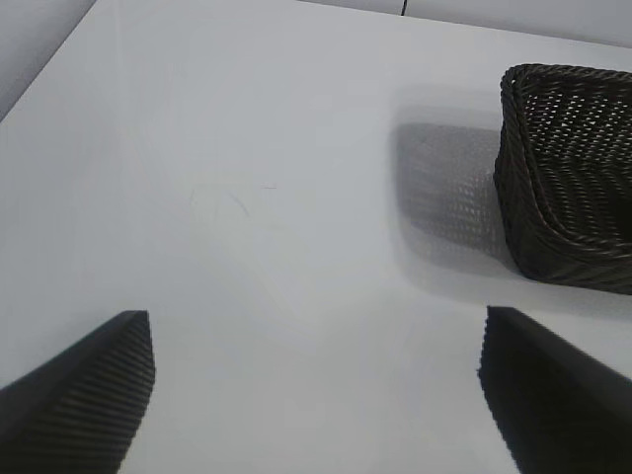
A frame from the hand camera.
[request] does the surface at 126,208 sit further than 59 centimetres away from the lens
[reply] Nope.
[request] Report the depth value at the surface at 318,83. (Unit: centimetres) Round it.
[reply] ~56 centimetres.
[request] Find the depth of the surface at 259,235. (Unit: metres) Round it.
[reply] ~0.43 metres.
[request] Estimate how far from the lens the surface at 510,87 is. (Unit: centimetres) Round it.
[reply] ~43 centimetres.
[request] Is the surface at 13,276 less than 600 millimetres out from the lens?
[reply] Yep.
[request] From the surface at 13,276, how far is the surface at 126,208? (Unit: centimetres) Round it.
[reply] ~10 centimetres.
